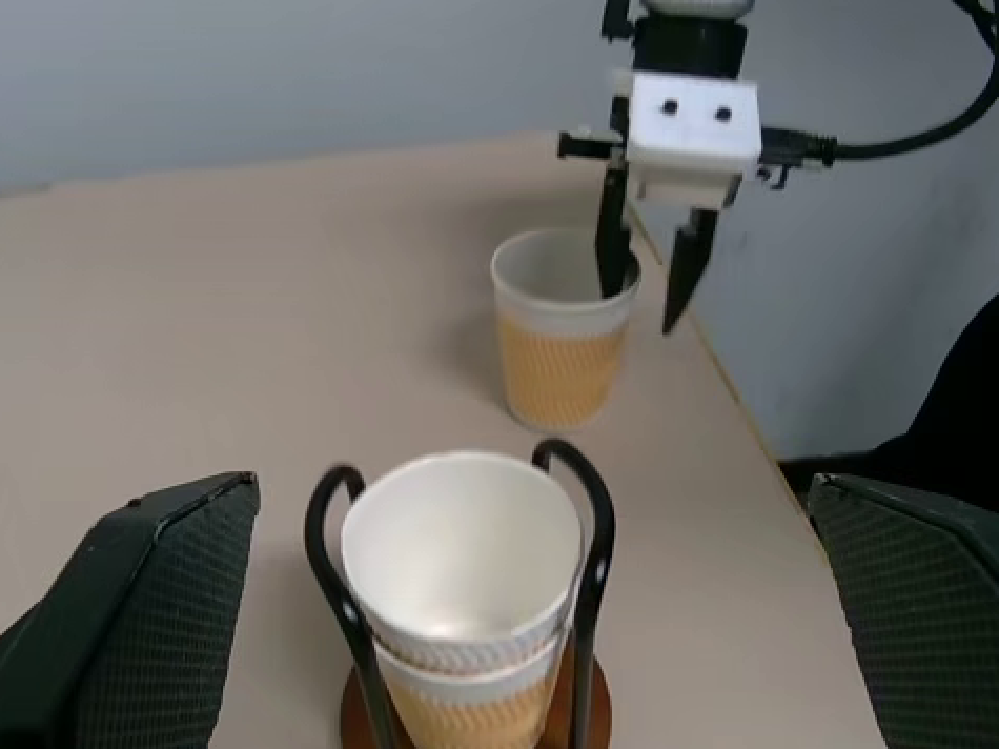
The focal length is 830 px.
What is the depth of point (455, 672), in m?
0.240
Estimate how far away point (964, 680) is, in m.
0.073
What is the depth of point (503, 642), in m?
0.229
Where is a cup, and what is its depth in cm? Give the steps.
Pixel: (562, 333)
Opposite edges: (499, 330), (625, 330)
Apparent span = 625 - 499 = 126 px
True span ≈ 6.0 cm
Depth = focal length × true span / apparent span = 830 × 6.0 / 126 = 39.5 cm
